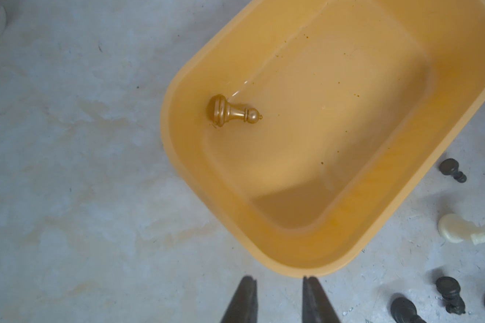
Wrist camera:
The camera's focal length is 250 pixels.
Could you work out how far sideways the hand must move to line up with the yellow storage box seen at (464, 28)? Measure in m. right 0.157 m
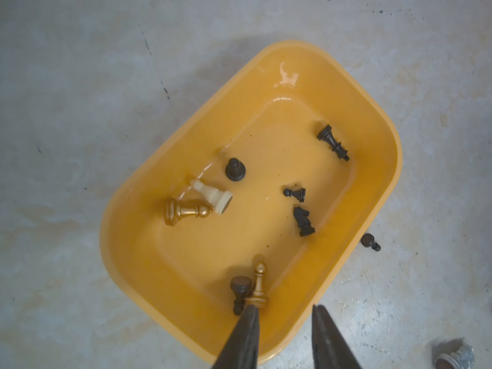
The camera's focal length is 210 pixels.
Could you work out how far sideways the hand must move to line up with the box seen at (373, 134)? Measure in m. right 0.098 m
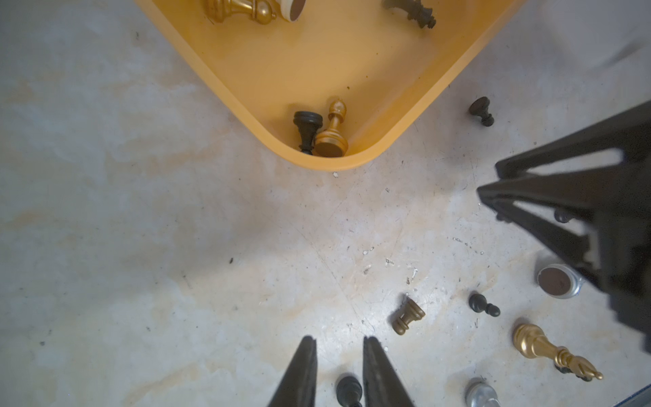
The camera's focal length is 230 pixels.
Could you work out how far sideways the hand must move to line up with the black pawn seen at (348, 389)? Measure in m. right 0.014 m
